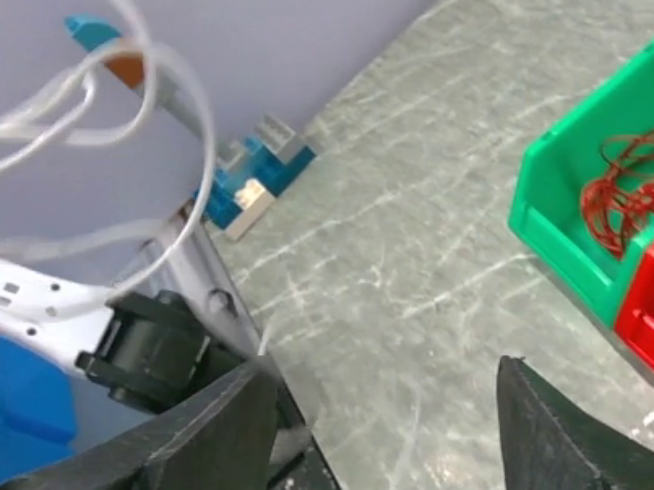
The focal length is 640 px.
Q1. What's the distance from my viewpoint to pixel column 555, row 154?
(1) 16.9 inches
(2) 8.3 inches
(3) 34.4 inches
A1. 1

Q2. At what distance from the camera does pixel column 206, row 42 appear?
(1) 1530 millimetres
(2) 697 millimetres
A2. 2

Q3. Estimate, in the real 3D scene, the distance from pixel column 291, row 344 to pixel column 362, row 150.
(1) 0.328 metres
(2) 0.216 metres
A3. 2

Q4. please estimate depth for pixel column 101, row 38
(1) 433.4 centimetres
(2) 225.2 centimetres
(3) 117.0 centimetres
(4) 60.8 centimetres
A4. 4

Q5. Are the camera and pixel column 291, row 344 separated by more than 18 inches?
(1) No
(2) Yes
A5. 2

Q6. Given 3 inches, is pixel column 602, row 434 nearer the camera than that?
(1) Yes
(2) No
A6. 2

